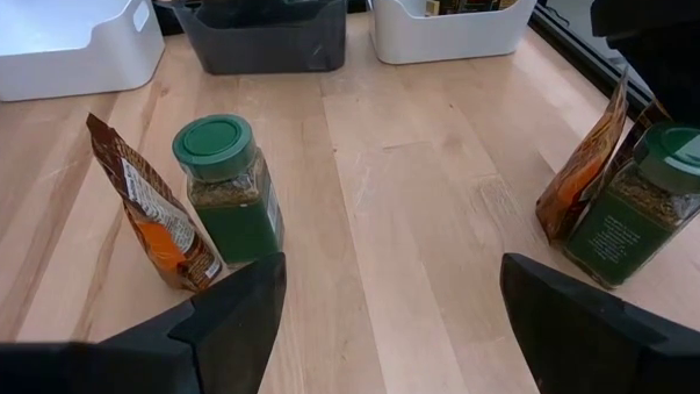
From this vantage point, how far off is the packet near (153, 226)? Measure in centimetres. About 21.0 cm
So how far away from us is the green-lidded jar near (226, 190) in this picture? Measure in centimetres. About 22.0 cm
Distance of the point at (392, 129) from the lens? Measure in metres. About 0.382 m
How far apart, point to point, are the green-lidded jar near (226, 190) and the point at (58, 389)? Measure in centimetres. About 18.9 cm
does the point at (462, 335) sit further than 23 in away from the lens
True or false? False
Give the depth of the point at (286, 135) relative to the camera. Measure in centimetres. About 38.4 cm
